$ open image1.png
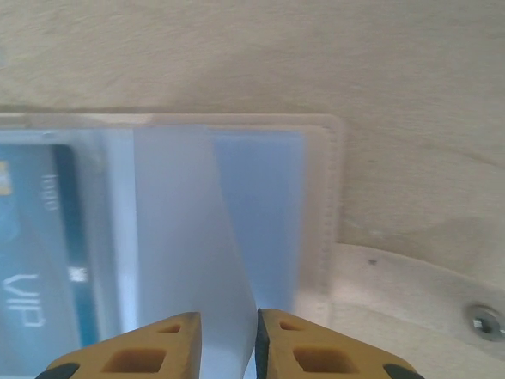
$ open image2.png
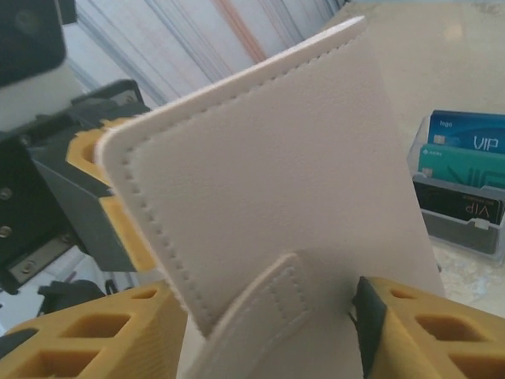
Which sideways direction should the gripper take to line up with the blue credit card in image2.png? right
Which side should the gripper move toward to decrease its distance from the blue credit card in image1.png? left
